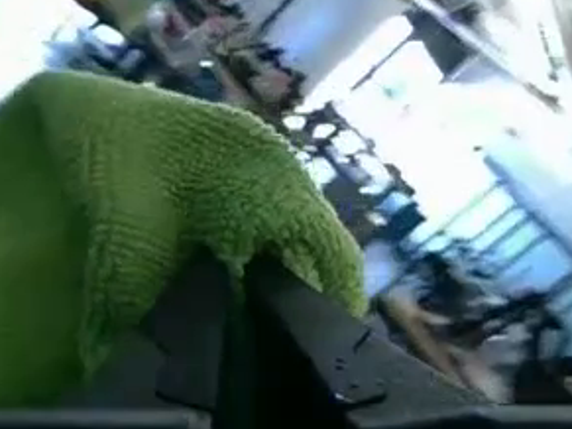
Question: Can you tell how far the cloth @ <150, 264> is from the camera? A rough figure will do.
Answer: 9 centimeters

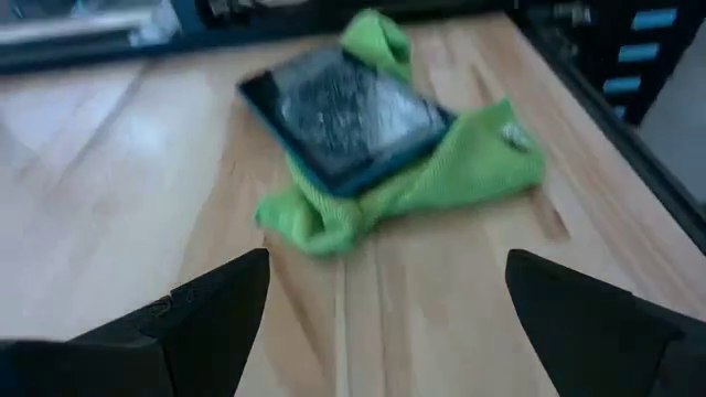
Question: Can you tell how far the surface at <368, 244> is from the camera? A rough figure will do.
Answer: 22 centimeters

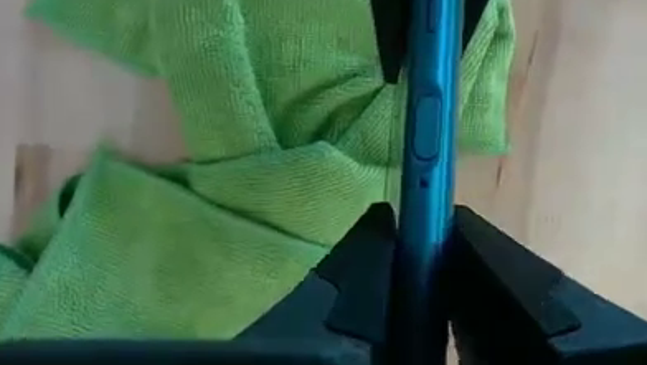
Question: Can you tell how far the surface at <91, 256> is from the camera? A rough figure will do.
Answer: 24 centimeters

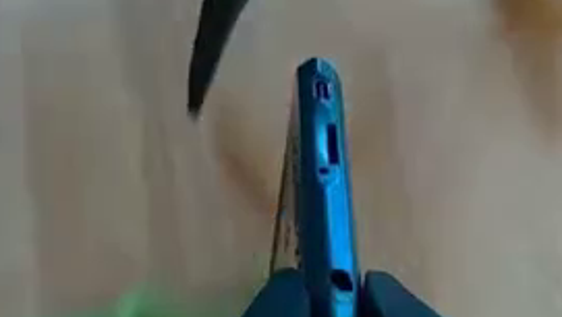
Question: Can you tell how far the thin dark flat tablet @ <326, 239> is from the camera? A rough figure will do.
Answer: 11 centimeters

